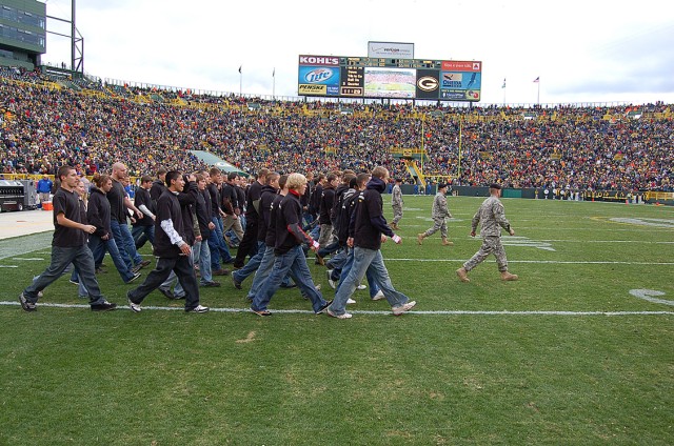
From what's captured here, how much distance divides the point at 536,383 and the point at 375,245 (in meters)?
2.63

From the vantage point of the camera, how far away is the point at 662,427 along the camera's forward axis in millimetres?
3900

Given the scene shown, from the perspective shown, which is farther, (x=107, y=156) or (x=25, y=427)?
(x=107, y=156)

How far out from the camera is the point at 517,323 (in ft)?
21.4

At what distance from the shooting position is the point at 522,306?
7.38 meters

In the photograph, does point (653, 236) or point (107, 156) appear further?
point (107, 156)

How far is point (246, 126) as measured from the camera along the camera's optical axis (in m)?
55.9

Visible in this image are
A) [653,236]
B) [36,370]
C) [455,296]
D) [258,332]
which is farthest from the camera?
[653,236]

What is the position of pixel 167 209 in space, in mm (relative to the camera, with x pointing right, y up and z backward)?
(-2103, 164, -6555)

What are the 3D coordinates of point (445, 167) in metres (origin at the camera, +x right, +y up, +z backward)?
(11.50, 5.83, -55.56)

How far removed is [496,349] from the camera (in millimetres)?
5516

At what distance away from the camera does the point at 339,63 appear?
195ft

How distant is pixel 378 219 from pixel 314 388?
8.55 ft

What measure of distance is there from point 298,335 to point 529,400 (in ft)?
8.58

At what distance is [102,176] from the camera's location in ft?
27.1

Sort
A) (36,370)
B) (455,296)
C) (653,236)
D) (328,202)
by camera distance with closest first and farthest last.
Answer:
(36,370) → (455,296) → (328,202) → (653,236)

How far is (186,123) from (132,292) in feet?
155

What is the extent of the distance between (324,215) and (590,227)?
12.4m

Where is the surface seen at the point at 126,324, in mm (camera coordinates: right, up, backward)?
(-2515, -1216, -6305)

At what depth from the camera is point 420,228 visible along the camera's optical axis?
1788 centimetres

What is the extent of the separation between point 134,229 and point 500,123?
5688 cm

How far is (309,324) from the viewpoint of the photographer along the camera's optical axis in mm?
6422
